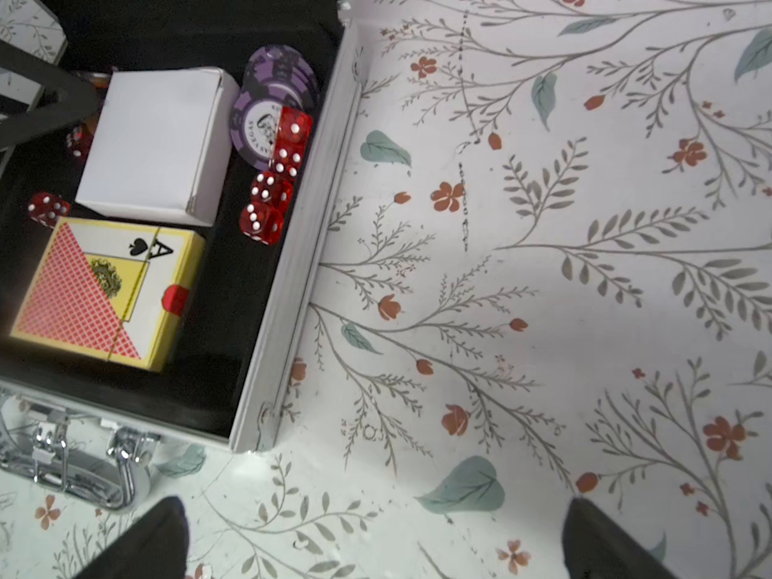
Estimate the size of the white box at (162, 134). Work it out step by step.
Actual span: about 8.0 cm
Edges: (142, 220), (178, 70)
Apparent span = sqrt((178 - 142)^2 + (220 - 70)^2) = 154 px
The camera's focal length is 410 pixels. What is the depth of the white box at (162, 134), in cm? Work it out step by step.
Depth = focal length * actual span / apparent span = 410 * 8.0 / 154 = 21.3 cm
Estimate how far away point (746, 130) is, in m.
0.182
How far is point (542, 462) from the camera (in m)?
0.161
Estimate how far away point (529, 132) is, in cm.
20.7
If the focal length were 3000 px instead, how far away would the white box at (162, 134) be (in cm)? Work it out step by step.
Depth = focal length * actual span / apparent span = 3000 * 8.0 / 154 = 155.8 cm
